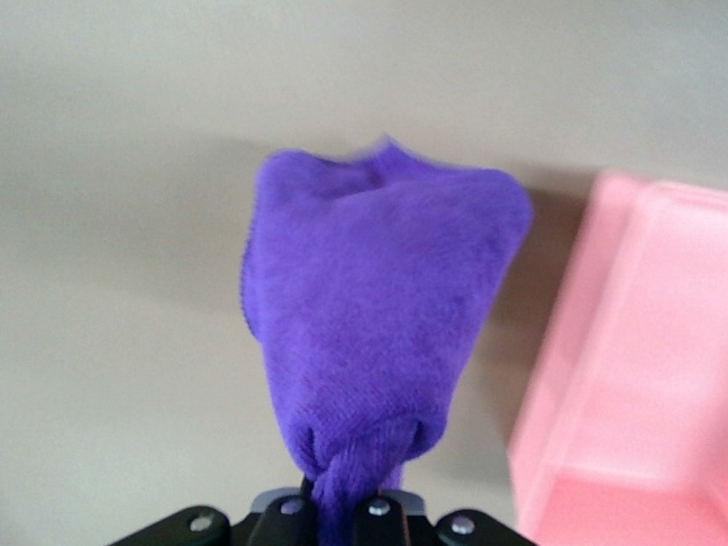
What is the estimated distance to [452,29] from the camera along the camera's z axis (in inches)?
14.40

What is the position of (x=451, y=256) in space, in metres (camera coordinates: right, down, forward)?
(0.029, -0.005, 0.167)

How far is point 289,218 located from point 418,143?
23.1cm

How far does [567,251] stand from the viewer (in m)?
0.420

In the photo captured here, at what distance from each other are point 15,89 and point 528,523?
54.2 centimetres

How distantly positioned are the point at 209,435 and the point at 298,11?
40.2cm

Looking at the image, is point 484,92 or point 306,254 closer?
point 306,254

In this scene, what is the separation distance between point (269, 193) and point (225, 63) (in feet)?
0.752

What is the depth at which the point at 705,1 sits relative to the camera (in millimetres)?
347

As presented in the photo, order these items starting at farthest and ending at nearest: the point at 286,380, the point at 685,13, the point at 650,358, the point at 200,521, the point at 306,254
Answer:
the point at 650,358
the point at 685,13
the point at 306,254
the point at 286,380
the point at 200,521

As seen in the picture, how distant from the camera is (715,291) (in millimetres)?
421

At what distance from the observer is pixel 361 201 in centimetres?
19.4

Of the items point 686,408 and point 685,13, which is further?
point 686,408

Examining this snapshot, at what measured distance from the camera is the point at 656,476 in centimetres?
49.6

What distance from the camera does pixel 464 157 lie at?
0.398 m

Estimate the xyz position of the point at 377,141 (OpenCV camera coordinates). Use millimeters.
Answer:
(10, -103, 399)

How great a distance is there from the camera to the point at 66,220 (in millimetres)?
443

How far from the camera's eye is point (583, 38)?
36.1cm

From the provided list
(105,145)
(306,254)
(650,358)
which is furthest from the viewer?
(650,358)

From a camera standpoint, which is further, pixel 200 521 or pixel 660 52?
pixel 660 52

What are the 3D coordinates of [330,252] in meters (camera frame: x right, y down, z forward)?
(-0.012, -0.007, 0.176)

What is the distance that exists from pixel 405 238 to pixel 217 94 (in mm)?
284

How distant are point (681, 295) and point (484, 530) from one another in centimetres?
40.6
